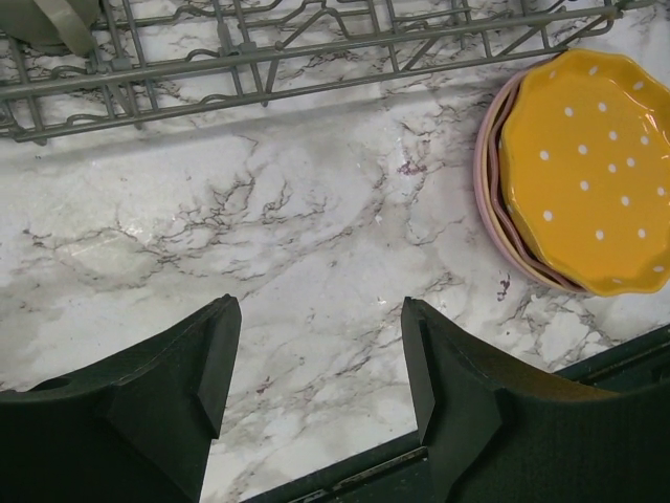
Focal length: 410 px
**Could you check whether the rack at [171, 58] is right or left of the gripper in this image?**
left

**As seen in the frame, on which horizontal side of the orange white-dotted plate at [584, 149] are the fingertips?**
left

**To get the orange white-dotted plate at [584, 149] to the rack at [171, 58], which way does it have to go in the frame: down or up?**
up

